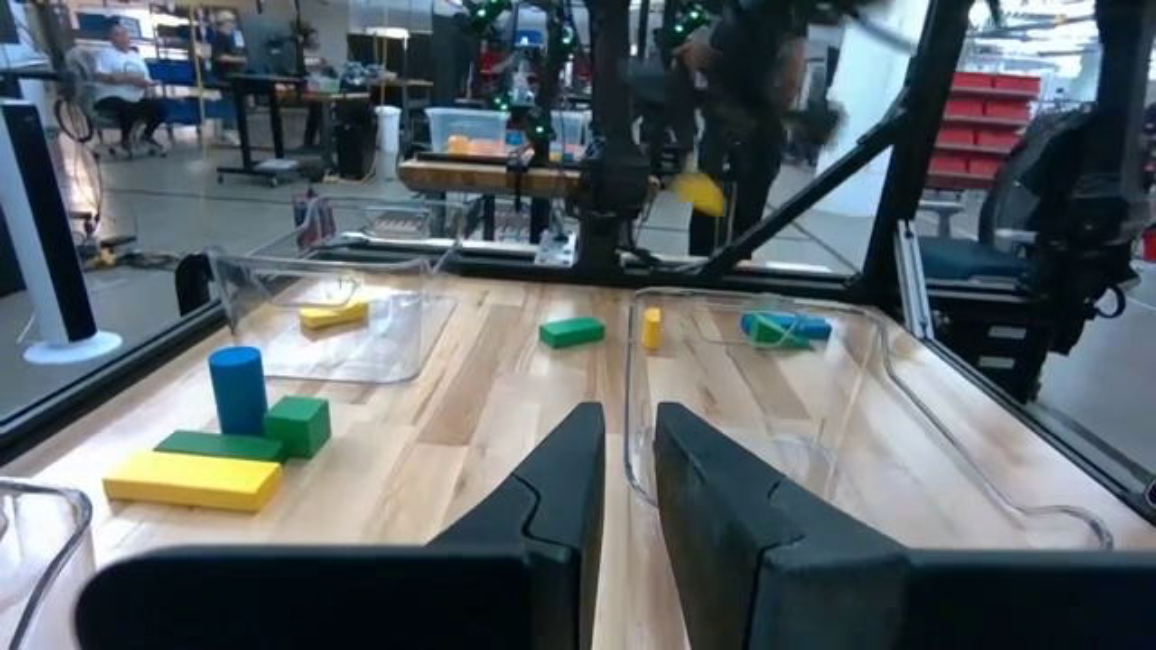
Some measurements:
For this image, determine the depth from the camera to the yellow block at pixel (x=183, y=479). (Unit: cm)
Its depth is about 32.9 centimeters.

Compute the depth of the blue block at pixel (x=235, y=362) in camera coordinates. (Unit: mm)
I'd estimate 367 millimeters.

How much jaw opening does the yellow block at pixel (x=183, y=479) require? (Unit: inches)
About 1.2 inches across.

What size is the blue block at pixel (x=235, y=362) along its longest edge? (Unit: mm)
It comes to about 58 millimeters.

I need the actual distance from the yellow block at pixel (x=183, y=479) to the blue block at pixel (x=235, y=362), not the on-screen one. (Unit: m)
0.076 meters

